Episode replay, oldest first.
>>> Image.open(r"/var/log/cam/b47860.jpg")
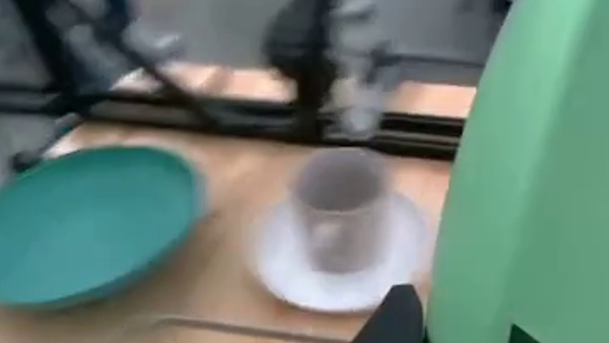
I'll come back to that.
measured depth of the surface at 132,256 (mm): 616
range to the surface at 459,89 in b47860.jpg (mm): 861
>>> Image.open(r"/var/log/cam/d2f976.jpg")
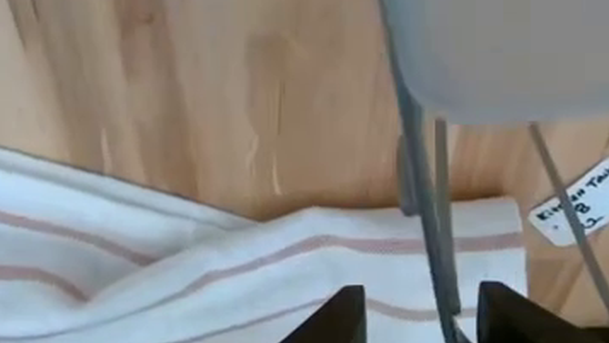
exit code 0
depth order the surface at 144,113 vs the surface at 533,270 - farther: surface at 533,270
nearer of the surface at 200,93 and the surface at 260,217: surface at 200,93
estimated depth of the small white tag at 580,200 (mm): 264
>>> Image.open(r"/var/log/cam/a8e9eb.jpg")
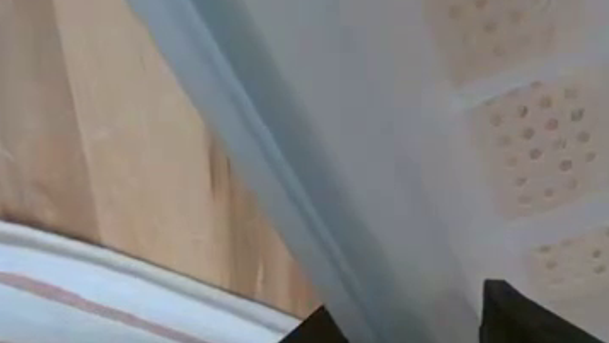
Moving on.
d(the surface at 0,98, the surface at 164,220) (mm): 82
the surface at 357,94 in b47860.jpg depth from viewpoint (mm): 793
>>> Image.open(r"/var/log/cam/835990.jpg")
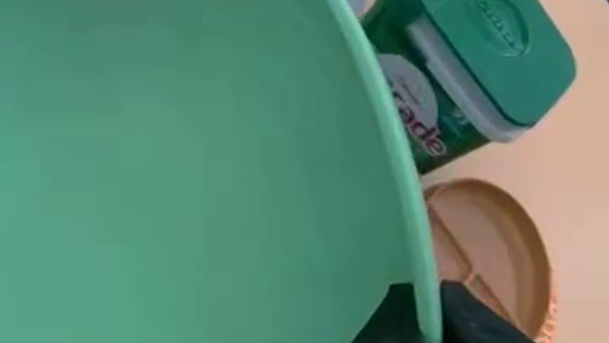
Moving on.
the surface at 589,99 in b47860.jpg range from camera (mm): 125
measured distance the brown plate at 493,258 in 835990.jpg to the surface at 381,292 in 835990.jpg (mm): 485
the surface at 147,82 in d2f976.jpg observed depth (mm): 231
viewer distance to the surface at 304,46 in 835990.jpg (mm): 124
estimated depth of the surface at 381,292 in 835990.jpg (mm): 113
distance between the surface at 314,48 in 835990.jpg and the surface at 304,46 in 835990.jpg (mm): 4
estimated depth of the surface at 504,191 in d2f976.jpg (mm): 262
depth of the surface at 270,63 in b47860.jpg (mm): 702
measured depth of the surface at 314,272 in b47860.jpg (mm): 590
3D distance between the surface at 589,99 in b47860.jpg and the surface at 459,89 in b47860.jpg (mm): 764
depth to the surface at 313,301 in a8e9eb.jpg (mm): 273
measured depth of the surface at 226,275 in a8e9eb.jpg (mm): 274
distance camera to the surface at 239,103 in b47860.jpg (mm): 855
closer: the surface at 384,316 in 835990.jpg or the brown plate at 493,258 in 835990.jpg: surface at 384,316 in 835990.jpg
